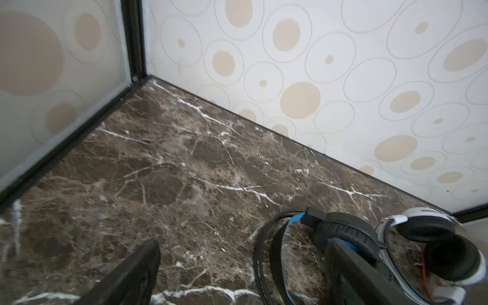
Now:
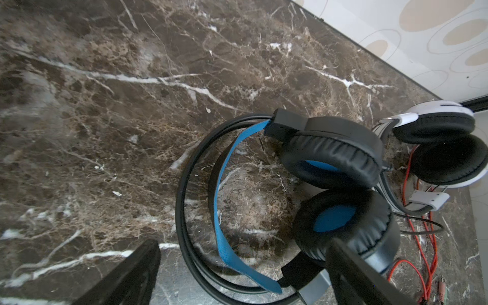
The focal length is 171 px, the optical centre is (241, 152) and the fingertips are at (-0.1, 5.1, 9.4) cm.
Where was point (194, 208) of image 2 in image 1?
[262, 268]
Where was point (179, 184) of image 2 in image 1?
[254, 249]
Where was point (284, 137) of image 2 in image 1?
[313, 225]
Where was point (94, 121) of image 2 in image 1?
[216, 208]
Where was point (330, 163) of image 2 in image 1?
[344, 239]
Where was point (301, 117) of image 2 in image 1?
[323, 212]
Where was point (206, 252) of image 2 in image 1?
[272, 303]
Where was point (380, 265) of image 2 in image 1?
out of view
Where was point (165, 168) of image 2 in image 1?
[246, 238]
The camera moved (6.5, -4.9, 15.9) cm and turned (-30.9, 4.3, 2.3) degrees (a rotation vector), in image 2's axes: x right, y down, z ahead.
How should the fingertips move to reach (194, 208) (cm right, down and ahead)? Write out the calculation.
Same point in image 1: (262, 268)
Lens distortion: small
Without the rotation = (262, 268) rotated by (30.9, -4.3, -2.3) degrees = (248, 161)
Parallax in x = 248 - 194 = 54 px
Pixels from centre = 248 - 241 = 7 px
Depth = (focal length × move right - pixels from centre × move ahead) / parallax = (171 × 6.5 - 7 × 15.9) / 54 = (1111.5 - 111.3) / 54 = 1000.2 / 54 = 18.5 cm
Right of the camera ≈ -5.1 cm
Down from the camera ≈ 5.7 cm
Offset = (right, down, depth) - fingertips = (-5.1, 5.7, 18.5) - (-0.1, 5.1, 9.4) = (-5.0, 0.6, 9.1) cm
If I closed now, would that point be between the fingertips? no
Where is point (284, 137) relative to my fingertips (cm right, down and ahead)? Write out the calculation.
Same point in image 1: (313, 225)
Lens distortion: small, but non-square pixels can throw off triangulation
Depth ≈ 20.6 cm
Right of the camera ≈ 5.1 cm
Down from the camera ≈ -1.6 cm
Offset = (right, down, depth) - fingertips = (5.1, -1.6, 20.6) - (-0.1, 5.1, 9.4) = (5.2, -6.7, 11.2) cm
If I closed now, would that point be between the fingertips? no
